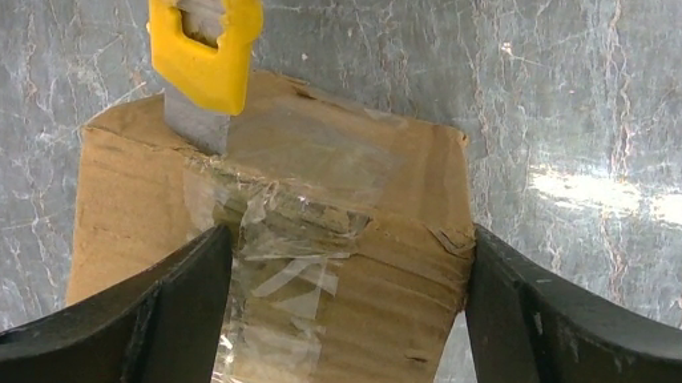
The distance from the fingertips to the box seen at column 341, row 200 is 22 millimeters.
